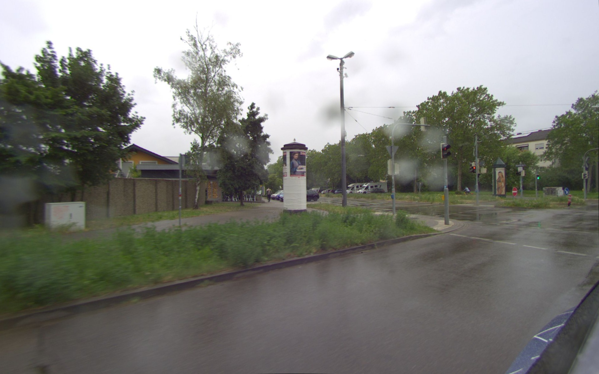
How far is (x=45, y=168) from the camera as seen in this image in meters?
14.8

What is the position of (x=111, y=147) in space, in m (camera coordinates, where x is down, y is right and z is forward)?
(-1.49, -8.04, 13.50)

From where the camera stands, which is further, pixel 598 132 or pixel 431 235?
pixel 598 132

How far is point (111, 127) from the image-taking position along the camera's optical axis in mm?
14330

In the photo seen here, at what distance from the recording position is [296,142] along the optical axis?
18.7 meters

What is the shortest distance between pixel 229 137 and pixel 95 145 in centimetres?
1069

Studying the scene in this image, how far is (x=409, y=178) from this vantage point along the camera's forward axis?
7665 centimetres

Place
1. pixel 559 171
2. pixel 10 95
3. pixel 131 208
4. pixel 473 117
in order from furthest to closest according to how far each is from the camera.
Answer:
pixel 559 171, pixel 473 117, pixel 131 208, pixel 10 95

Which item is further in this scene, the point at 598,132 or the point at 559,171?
the point at 559,171

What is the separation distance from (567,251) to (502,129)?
45180mm

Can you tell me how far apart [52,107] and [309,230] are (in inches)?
477

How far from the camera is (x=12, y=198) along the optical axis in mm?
13940

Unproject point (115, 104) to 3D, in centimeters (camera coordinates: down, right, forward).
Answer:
(-349, -824, 1415)

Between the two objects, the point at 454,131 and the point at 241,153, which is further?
the point at 454,131

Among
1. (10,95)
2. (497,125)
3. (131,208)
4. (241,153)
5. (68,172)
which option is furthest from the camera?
(497,125)

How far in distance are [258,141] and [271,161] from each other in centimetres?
198

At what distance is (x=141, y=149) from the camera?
132 ft

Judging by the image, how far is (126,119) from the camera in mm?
14871

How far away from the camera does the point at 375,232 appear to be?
25.5 feet

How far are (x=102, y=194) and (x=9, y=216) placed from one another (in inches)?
179

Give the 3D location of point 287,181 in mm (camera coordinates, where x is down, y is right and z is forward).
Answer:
(-125, -500, 18601)

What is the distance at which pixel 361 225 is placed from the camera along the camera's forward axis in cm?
867

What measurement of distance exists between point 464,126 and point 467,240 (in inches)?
1643
